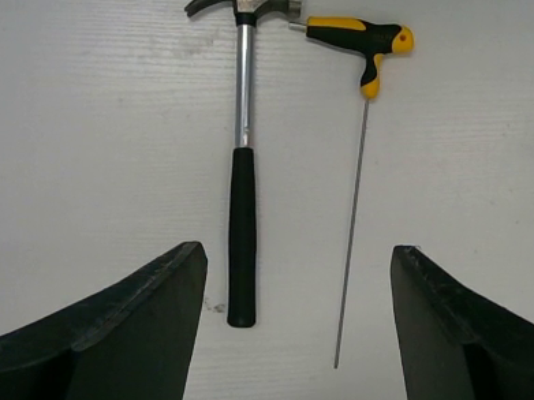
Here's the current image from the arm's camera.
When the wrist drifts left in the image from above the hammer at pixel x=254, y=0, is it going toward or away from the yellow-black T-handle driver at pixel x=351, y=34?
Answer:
away from
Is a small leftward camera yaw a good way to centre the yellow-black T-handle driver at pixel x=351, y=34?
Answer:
no
